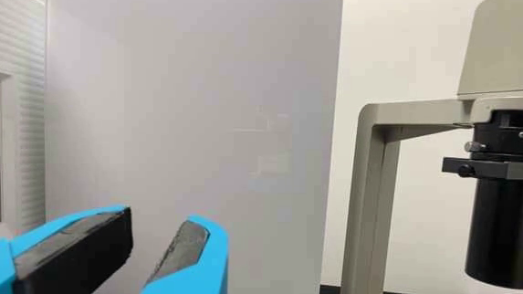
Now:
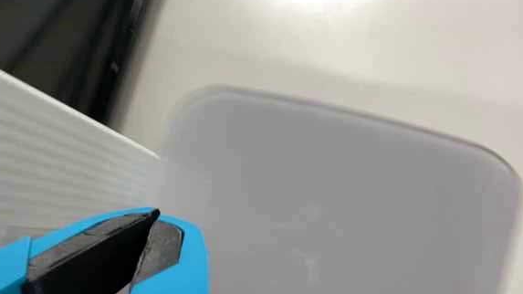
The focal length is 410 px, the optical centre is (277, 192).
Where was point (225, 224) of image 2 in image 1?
[122, 37]
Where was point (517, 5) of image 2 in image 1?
out of view
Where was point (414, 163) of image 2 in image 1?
out of view
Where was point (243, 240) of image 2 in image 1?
[139, 47]
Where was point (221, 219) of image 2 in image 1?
[117, 34]
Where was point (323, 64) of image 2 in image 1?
out of view
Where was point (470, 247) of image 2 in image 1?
[314, 8]
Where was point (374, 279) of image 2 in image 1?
[248, 53]
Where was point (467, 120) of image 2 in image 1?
out of view
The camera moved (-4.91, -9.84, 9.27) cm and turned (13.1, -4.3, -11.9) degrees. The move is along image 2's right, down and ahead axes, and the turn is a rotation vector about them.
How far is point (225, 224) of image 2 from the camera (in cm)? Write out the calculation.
In image 1: (122, 37)
Lens distortion: small
Without the rotation = (122, 37) rotated by (-13.1, 4.3, 11.9) degrees = (187, 116)
Parallax in y = 116 - 224 = -108 px
Pixels from centre = 116 - 192 = -76 px
Depth = (focal length · move down - pixels from centre · move ahead) / parallax = (410 · (-9.84) - (-76) · 9.27) / (-108) = (-4034.4 - (-704.52)) / (-108) = -3329.88 / (-108) = 30.8 cm
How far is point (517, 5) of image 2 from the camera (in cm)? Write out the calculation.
In image 1: out of view, so can't triangulate
Estimated depth ≈ 34.0 cm
